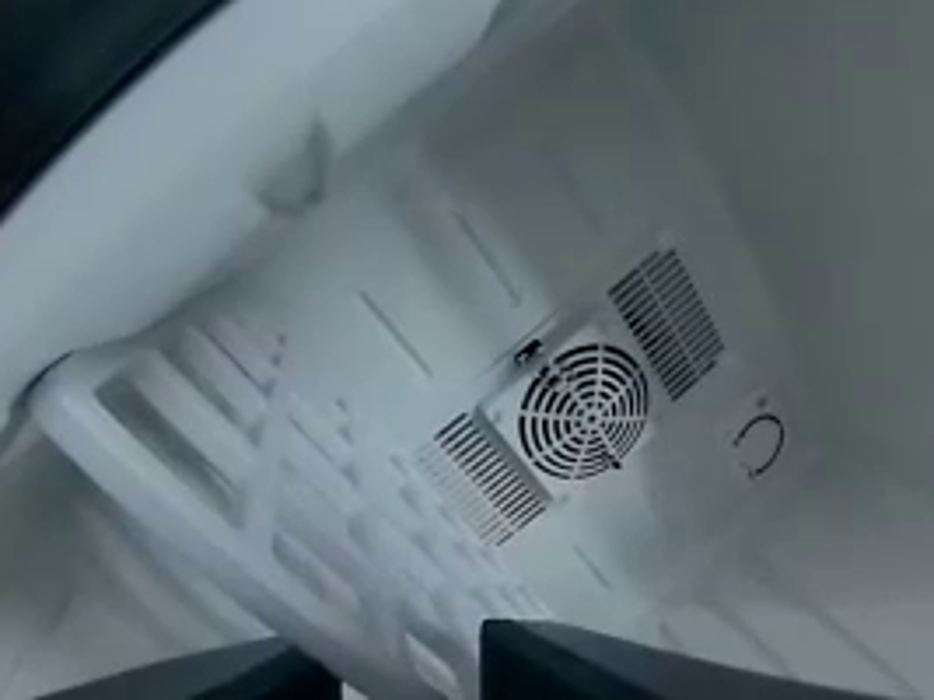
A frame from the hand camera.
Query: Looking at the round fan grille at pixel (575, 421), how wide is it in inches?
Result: 3.4 in.
